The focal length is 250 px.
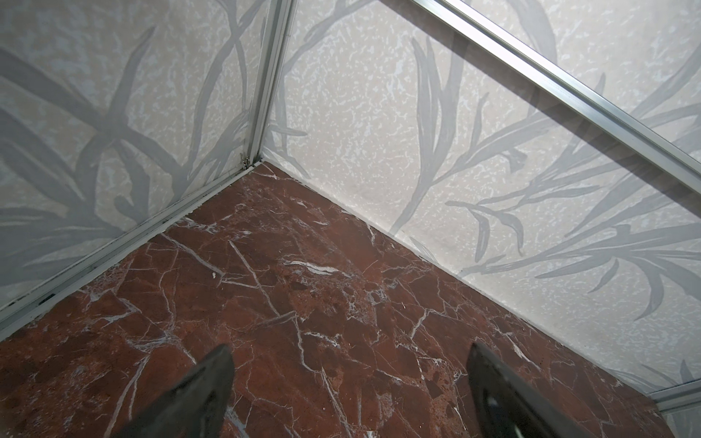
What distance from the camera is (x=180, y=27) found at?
0.304 meters

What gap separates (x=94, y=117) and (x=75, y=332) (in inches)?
8.30

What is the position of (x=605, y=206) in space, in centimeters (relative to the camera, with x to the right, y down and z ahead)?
(49.5, -2.1, 47.3)

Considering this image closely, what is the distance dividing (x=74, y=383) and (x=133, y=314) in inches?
2.60

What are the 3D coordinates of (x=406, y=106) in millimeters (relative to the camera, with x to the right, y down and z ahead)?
(112, -203, 478)

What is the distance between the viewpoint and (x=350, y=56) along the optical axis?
460 mm

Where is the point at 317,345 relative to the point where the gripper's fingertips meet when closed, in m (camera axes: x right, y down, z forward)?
(-0.044, 0.116, 0.249)

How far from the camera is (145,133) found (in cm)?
33.2

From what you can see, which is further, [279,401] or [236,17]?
[236,17]

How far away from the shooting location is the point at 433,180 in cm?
53.6

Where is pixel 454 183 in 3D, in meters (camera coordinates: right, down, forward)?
(0.227, -0.069, 0.528)

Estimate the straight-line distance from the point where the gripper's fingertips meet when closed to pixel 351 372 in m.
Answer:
0.286

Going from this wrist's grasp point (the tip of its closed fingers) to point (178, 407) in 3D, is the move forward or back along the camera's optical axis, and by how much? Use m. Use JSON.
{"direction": "back", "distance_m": 0.028}

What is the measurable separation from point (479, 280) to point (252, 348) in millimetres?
555

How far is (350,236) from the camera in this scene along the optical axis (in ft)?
1.731

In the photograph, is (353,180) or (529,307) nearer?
(353,180)

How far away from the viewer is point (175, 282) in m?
0.318

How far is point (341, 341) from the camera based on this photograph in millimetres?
362

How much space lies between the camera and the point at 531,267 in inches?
22.64

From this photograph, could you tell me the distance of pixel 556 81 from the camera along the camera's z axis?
373 millimetres

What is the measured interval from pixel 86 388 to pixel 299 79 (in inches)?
20.32

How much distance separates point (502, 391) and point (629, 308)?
0.786 meters

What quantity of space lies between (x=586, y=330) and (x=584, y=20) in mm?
645

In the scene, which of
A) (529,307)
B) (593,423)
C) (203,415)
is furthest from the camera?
(529,307)

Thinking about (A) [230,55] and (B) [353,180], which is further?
(B) [353,180]

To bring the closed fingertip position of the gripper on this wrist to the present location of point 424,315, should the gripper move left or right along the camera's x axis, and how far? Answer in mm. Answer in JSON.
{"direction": "right", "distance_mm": 145}

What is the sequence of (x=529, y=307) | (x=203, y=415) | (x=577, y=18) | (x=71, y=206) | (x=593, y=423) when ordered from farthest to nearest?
(x=529, y=307), (x=593, y=423), (x=577, y=18), (x=71, y=206), (x=203, y=415)
